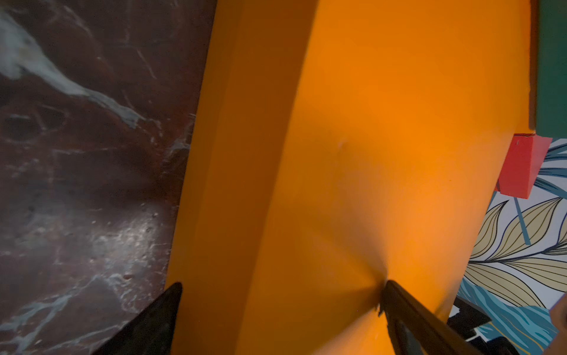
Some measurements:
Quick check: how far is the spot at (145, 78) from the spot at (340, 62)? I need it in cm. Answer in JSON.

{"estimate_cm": 12.1}

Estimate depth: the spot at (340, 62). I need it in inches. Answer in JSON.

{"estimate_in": 2.1}

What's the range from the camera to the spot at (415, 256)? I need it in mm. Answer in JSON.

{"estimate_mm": 106}

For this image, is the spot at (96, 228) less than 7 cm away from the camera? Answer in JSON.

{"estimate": false}

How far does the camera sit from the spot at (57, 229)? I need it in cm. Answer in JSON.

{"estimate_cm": 11.3}

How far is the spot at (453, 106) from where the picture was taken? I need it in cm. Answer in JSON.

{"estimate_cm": 9.7}

